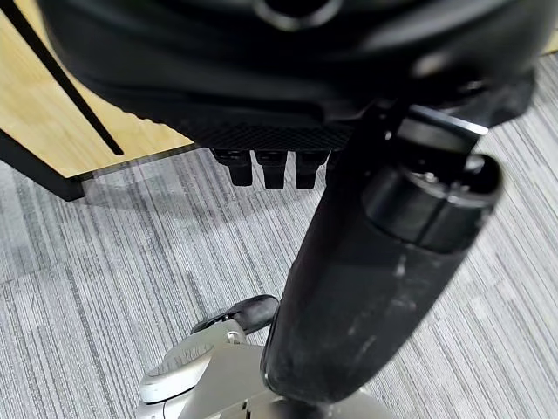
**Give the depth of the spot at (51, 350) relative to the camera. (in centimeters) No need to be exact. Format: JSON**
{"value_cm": 52}

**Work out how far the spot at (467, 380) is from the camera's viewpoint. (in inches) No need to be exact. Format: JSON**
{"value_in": 25}

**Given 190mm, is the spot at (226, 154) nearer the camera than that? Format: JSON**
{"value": true}

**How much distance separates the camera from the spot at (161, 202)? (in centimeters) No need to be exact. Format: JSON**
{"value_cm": 62}

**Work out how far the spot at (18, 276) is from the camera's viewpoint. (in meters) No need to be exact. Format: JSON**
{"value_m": 0.54}

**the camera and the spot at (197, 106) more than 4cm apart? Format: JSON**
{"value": true}

